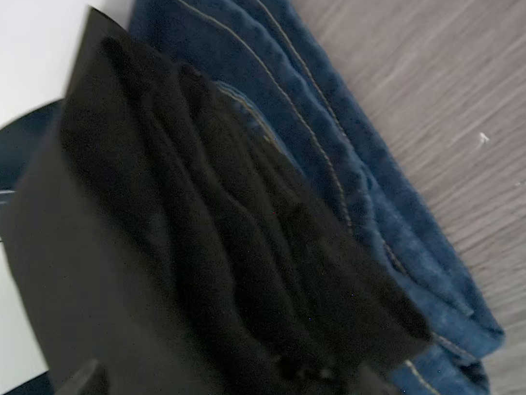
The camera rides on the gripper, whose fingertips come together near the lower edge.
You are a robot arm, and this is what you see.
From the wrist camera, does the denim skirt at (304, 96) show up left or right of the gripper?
right
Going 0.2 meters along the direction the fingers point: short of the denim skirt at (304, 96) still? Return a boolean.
false
